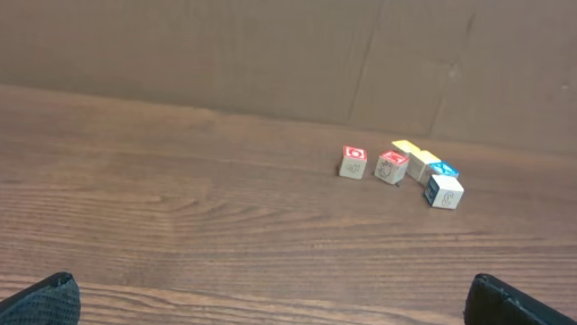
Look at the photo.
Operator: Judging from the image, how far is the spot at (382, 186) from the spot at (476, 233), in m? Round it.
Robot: 0.12 m
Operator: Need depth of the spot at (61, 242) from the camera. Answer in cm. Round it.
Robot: 31 cm
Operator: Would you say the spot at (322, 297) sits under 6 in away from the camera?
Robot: no
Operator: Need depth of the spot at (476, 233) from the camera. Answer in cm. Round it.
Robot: 43 cm
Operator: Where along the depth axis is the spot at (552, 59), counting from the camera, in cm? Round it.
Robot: 60 cm
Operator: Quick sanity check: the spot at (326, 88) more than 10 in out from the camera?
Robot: yes
